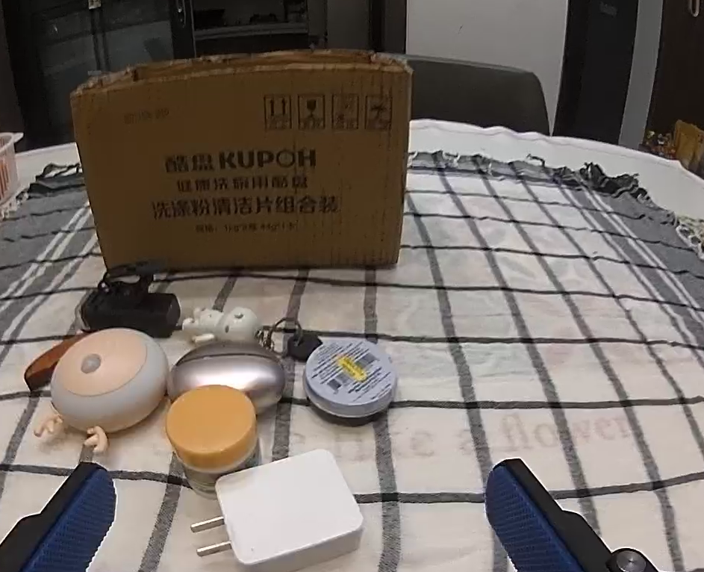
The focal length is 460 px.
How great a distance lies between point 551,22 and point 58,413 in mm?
1755

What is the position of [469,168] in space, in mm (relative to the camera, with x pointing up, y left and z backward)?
(152, -151, -565)

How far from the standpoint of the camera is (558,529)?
0.074 m

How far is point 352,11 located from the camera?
1.506m

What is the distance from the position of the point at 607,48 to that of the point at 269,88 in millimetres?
3167

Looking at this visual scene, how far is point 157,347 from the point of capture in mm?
237

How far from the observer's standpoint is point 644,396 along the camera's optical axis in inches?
9.91

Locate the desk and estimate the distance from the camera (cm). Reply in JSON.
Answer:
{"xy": [554, 343], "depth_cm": 29.1}

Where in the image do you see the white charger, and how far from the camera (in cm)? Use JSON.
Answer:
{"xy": [289, 515], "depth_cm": 16.4}

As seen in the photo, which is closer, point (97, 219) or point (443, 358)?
point (443, 358)

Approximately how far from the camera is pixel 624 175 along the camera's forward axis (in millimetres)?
595

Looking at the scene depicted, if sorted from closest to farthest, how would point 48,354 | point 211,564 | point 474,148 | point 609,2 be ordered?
point 211,564
point 48,354
point 474,148
point 609,2

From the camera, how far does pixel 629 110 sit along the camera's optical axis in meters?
2.451

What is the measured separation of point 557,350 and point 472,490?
0.423ft

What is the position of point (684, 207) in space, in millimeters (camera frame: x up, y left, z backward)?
(131, -507, -557)

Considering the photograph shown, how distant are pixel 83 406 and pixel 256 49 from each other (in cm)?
343.5

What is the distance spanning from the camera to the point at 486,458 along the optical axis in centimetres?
21.5

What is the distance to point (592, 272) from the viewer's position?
1.221 ft

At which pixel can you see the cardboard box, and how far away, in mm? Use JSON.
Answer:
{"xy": [248, 164], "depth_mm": 291}

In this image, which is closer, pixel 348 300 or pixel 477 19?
pixel 348 300
